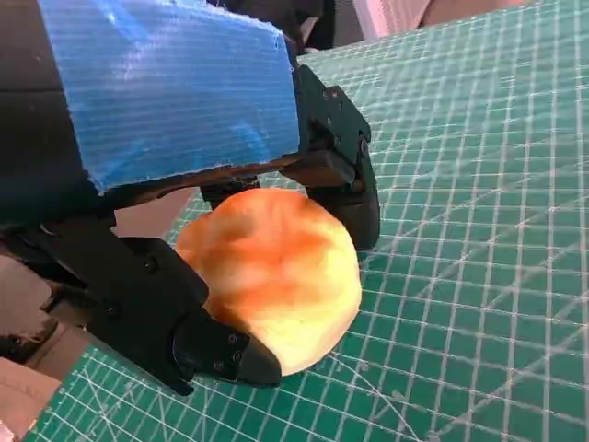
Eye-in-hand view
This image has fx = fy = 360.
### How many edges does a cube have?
A cube has twelve edges.

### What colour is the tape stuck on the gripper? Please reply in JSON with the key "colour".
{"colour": "blue"}

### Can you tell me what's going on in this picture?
A black robotic gripper with blue tape on it is holding a rounded orange and cream object that looks like a bun over a green mat marked with a white grid.

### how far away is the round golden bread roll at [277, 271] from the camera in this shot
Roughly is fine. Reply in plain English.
Close to 12 centimetres.

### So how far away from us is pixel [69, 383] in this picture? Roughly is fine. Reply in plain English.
Estimated at 19 centimetres.

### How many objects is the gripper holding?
The gripper is holding one object.

